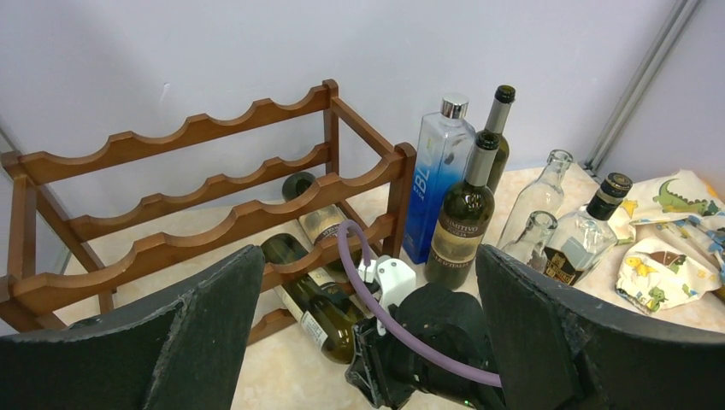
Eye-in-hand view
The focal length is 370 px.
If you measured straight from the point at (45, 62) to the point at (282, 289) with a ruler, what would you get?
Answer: 0.477 metres
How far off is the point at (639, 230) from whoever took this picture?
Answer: 0.736 metres
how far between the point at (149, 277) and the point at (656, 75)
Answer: 1.073 metres
